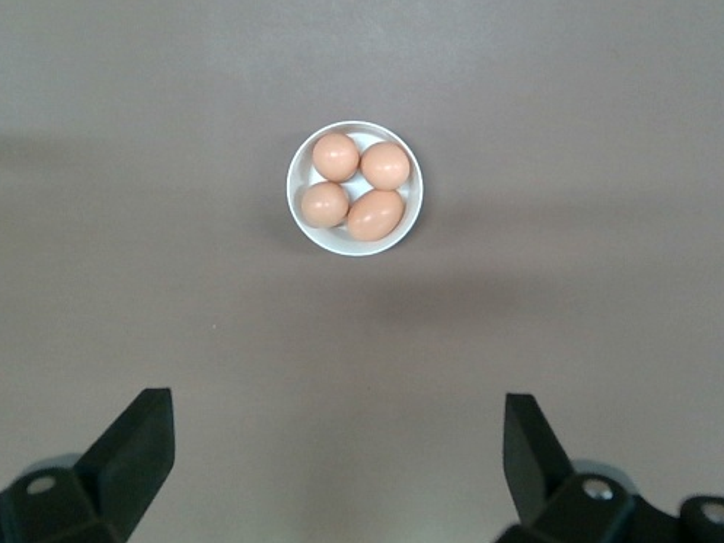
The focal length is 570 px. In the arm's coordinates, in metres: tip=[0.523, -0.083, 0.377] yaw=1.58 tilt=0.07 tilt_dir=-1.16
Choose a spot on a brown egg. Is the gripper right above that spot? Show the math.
Brown egg: pixel (375, 214)
Going straight down, the gripper lands at: (391, 212)
Error right in the image: about -0.014 m
Error up in the image: about -0.002 m
Image right, in the arm's axes = (cos(yaw), sin(yaw)) = (cos(1.58), sin(1.58)) = (-0.009, 1.000)
Image up, in the arm's axes = (-sin(yaw), cos(yaw)) = (-1.000, -0.009)
Move = error right * image right + error up * image up = -0.014 * (-0.009, 1.000) + (-0.002) * (-1.000, -0.009) = (0.002, -0.014) m
Goal = tip + move = (0.523, -0.083) + (0.002, -0.014) = (0.525, -0.097) m
Distance to move = sqrt(0.002^2 + (-0.014)^2) = 0.014 m
Lined up (within 0.02 m)? 0.014 < 0.02, so yes
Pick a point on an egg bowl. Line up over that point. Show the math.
Egg bowl: pixel (366, 134)
Going straight down, the gripper lands at: (391, 212)
Error right in the image: about -0.022 m
Error up in the image: about 0.067 m
Image right, in the arm's axes = (cos(yaw), sin(yaw)) = (cos(1.58), sin(1.58)) = (-0.009, 1.000)
Image up, in the arm's axes = (-sin(yaw), cos(yaw)) = (-1.000, -0.009)
Move = error right * image right + error up * image up = -0.022 * (-0.009, 1.000) + 0.067 * (-1.000, -0.009) = (-0.067, -0.023) m
Goal = tip + move = (0.523, -0.083) + (-0.067, -0.023) = (0.456, -0.106) m
Distance to move = sqrt((-0.067)^2 + (-0.023)^2) = 0.071 m
Lined up to begin with (within 0.02 m)? 0.071 >= 0.02, so no
